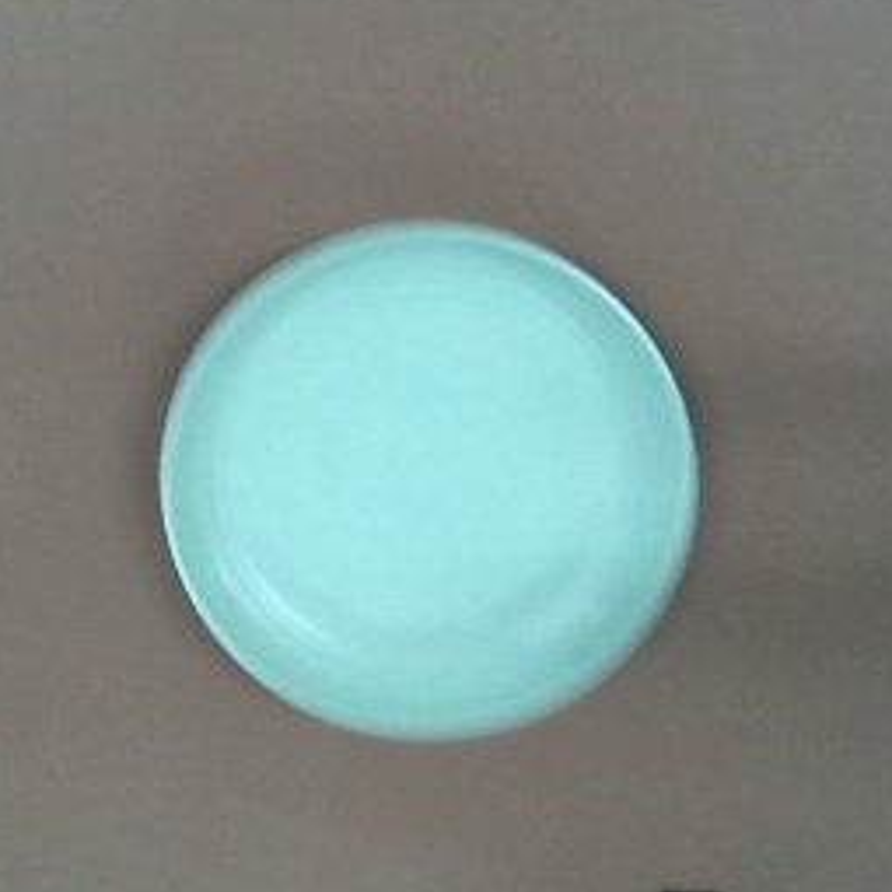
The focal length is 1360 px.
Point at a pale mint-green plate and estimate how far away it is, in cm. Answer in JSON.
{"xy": [432, 466], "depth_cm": 52.3}
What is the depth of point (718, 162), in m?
0.496
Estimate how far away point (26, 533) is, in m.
0.538
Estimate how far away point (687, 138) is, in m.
0.493
